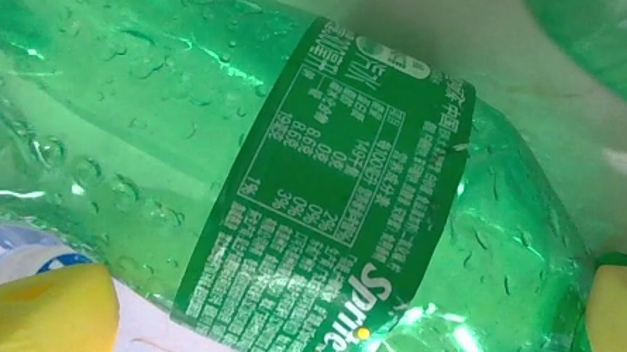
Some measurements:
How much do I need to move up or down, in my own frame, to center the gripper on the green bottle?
Up: 2.6 centimetres

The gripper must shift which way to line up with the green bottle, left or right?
Left

